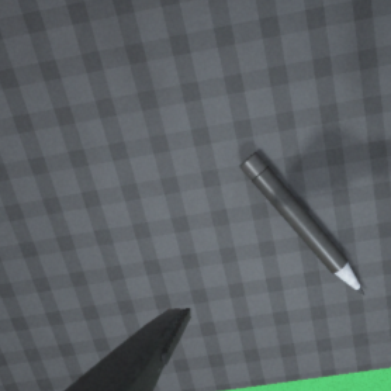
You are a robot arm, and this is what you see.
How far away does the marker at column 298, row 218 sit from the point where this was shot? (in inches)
roughly 10.0 in
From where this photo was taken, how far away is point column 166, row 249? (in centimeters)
roughly 30.4 cm
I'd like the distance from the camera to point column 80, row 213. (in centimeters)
roughly 31.4 cm
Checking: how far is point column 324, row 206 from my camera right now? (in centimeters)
roughly 26.4 cm
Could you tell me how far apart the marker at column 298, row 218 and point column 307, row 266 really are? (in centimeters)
roughly 4.9 cm
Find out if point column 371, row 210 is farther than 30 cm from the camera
no
